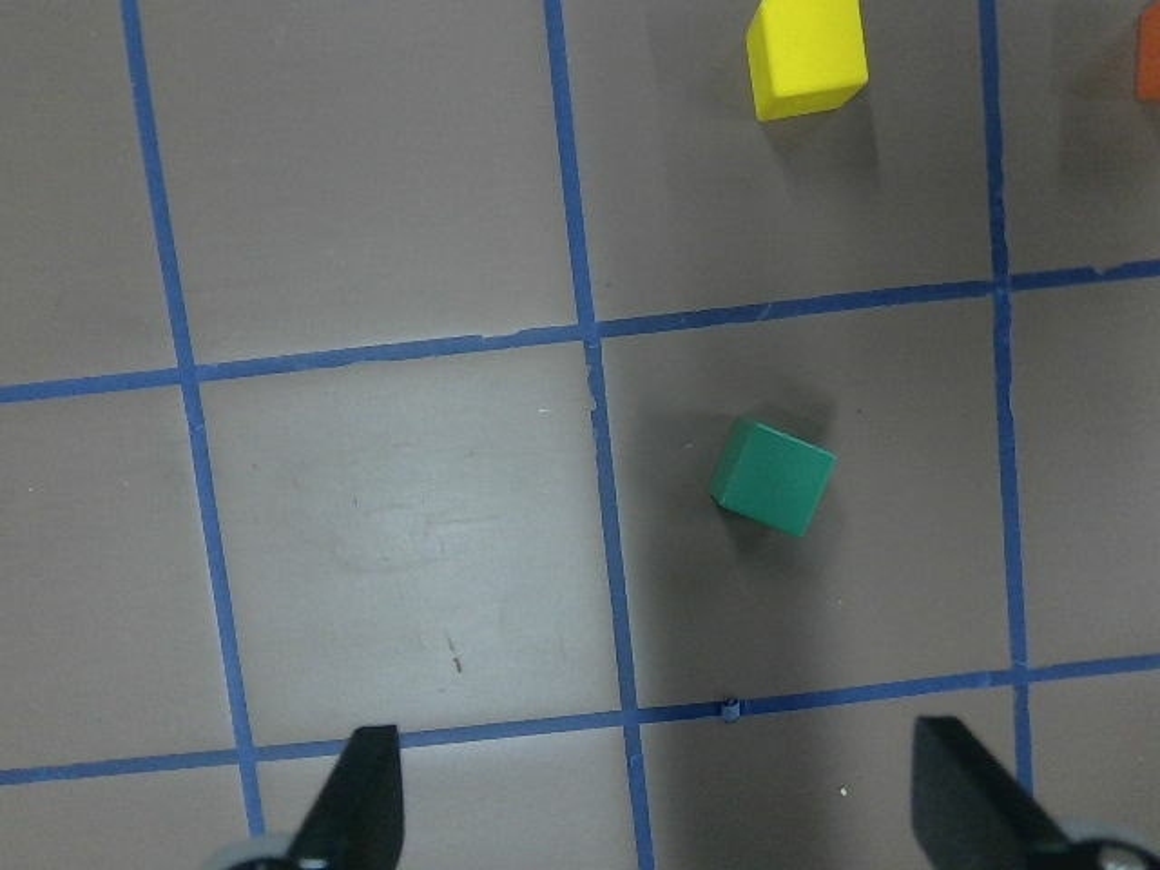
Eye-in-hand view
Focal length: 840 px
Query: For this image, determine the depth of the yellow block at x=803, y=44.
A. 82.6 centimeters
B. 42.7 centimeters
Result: B
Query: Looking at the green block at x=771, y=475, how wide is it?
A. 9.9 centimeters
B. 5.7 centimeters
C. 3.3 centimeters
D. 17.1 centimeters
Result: B
